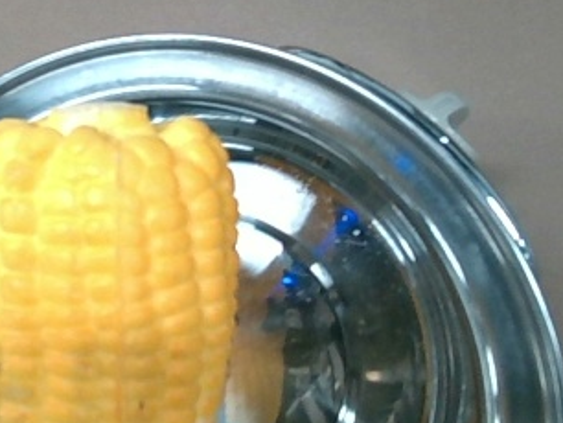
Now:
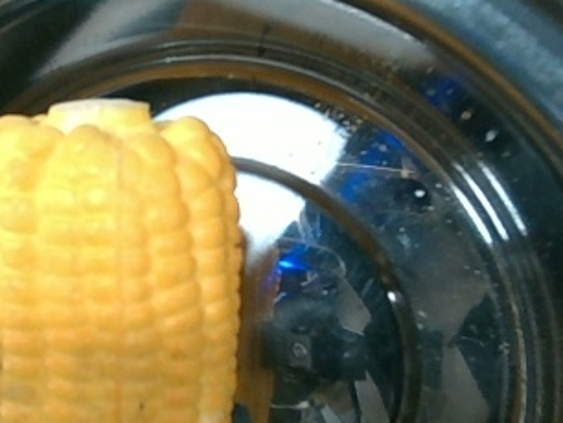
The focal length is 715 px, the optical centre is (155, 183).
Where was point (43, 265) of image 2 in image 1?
moved
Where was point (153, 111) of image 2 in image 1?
hidden
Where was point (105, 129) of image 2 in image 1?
moved
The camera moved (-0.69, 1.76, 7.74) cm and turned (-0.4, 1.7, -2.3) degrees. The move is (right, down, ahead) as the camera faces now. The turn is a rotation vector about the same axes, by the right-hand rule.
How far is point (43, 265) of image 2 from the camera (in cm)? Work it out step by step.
Match in image 1: it moved, so can't triangulate
Depth ≈ 11.7 cm
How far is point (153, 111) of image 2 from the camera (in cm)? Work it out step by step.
Match in image 1: hidden, so can't triangulate
Depth ≈ 21.1 cm
